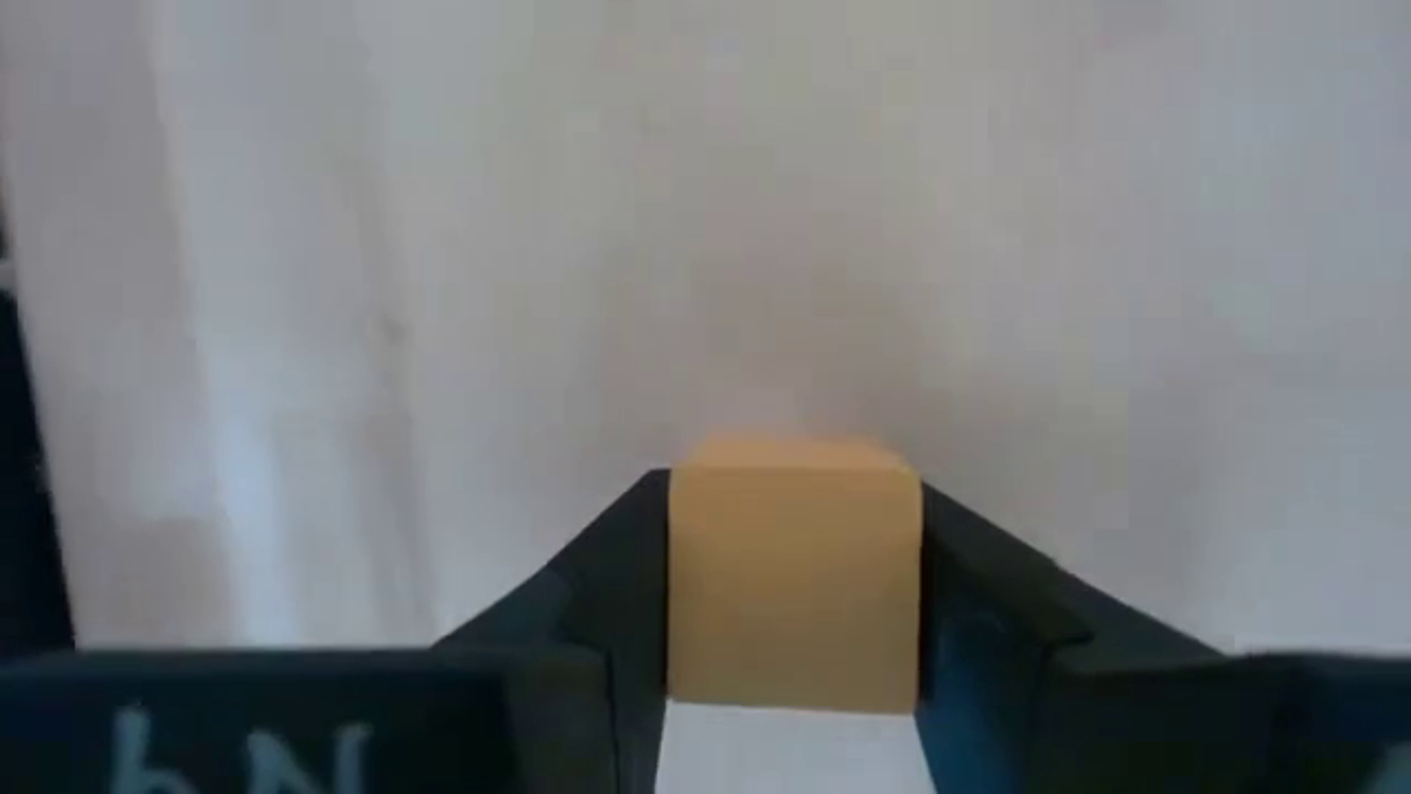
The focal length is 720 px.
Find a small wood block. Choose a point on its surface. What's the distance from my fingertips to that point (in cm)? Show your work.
Where the fingertips would meet: at (775, 519), depth ≈ 10.9 cm
Small wood block: at (796, 510), depth ≈ 8.3 cm
Ahead = object depth - fingertip depth = 8.3 - 10.9 = -2.6 cm
Right of the fingertips ≈ 0.0 cm
Down from the fingertips ≈ -0.5 cm
Distance = √(ahead² + right² + down²) = √((-2.6)² + 0.0² + (-0.5)²) = 2.6 cm
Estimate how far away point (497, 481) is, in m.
0.138
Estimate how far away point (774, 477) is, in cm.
8.4
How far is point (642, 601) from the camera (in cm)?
7.8
